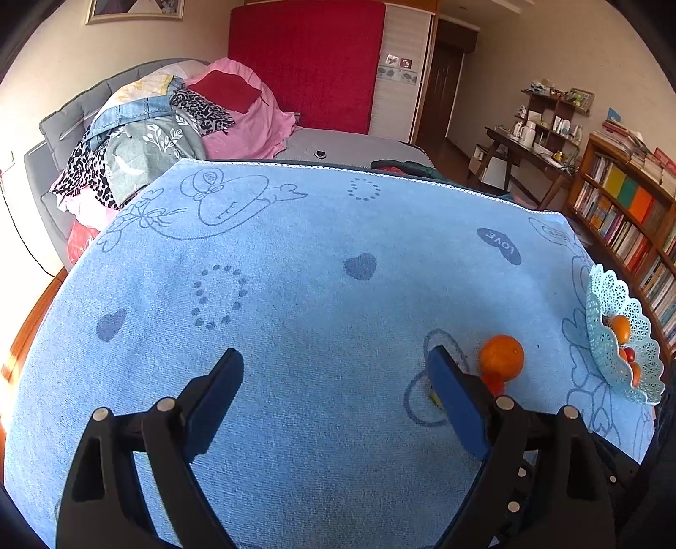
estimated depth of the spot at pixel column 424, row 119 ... 165.1 inches
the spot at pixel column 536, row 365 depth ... 7.1 inches
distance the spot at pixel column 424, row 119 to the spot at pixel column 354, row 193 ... 204.1 inches
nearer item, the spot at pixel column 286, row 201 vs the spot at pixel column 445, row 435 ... the spot at pixel column 445, row 435
